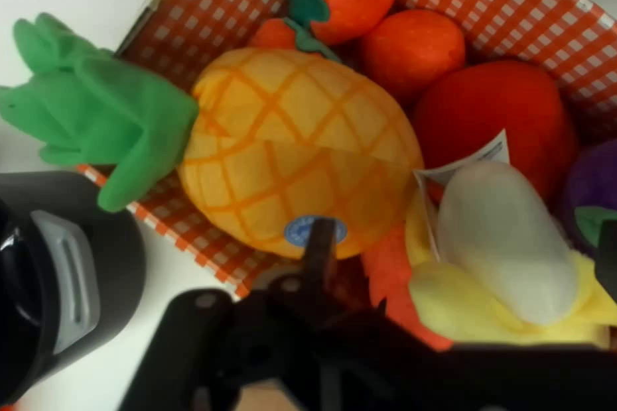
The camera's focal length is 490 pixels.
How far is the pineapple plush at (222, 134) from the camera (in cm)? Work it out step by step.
Real size ≈ 14.4 cm
Edge pixels: (25, 83), (414, 185)
Apparent size = √((414 − 25)² + (185 − 83)²) = 402 px
Depth = focal length × real size ÷ apparent size = 490 × 14.4 ÷ 402 = 17.6 cm
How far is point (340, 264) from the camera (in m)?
0.274
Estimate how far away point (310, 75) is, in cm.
17.8
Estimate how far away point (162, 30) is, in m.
0.203
